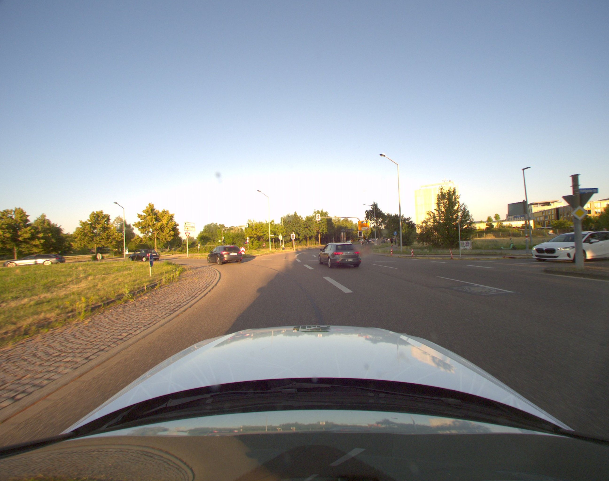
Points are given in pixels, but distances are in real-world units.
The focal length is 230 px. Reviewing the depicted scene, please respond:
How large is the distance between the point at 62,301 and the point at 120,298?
1066mm

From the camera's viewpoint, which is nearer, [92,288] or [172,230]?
[92,288]

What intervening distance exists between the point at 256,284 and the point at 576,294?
8926 mm

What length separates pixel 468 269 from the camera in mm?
10370

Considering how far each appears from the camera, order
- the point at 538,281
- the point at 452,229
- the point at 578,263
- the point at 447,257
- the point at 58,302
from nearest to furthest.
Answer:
the point at 58,302 < the point at 538,281 < the point at 578,263 < the point at 447,257 < the point at 452,229

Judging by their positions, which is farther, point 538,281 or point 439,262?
point 439,262

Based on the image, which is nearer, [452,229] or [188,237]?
[452,229]

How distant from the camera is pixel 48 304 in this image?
17.1ft

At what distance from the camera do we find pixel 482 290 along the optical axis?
6.28m

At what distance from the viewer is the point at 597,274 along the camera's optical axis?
7691mm

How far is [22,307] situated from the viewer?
196 inches

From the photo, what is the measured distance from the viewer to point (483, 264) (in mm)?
12258

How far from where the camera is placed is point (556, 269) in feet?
29.4

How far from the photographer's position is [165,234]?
143ft

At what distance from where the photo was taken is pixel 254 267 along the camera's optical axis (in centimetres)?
1455

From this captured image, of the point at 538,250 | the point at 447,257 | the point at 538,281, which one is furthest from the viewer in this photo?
the point at 447,257

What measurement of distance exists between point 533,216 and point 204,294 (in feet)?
101

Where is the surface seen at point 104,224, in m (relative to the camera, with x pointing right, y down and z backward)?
(-38.77, -2.67, -43.16)

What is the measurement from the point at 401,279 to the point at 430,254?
14566mm

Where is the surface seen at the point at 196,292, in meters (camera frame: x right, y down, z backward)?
(-3.40, 1.58, -6.89)

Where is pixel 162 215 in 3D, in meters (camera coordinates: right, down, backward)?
(-28.94, -4.59, -44.92)

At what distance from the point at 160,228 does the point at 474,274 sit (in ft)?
162

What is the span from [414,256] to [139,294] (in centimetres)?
1787
